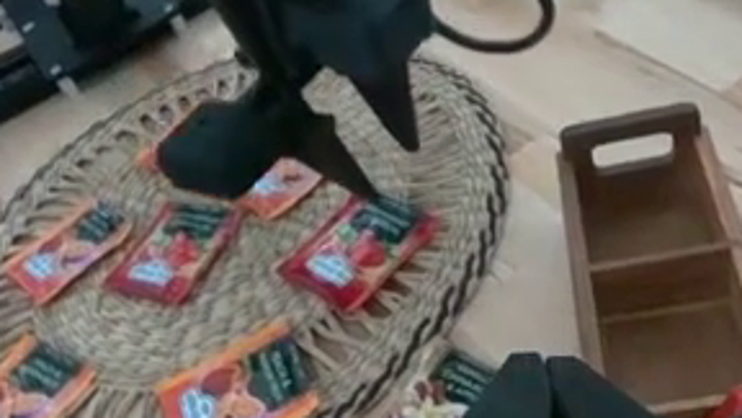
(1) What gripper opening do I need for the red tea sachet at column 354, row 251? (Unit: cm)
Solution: 7.2
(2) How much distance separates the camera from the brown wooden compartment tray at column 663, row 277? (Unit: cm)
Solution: 38.1
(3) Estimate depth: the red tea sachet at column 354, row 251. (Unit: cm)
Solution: 47.7
